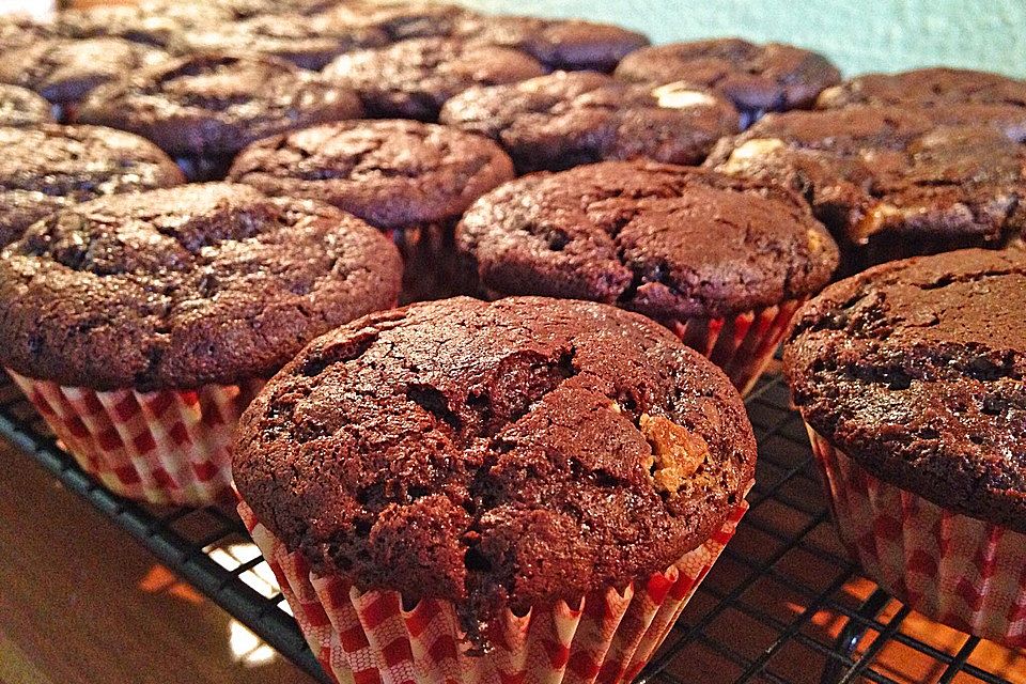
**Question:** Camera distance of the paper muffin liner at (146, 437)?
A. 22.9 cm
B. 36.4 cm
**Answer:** A.

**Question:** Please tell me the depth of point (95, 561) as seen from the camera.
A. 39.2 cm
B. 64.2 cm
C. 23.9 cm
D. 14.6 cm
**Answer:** C.

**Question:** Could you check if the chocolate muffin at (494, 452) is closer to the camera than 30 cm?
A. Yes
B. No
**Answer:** A.

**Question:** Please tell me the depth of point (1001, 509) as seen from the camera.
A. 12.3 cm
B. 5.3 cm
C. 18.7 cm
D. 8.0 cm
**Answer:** C.

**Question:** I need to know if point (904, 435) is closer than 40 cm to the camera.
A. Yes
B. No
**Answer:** A.

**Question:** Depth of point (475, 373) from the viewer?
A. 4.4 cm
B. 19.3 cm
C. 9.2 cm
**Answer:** B.

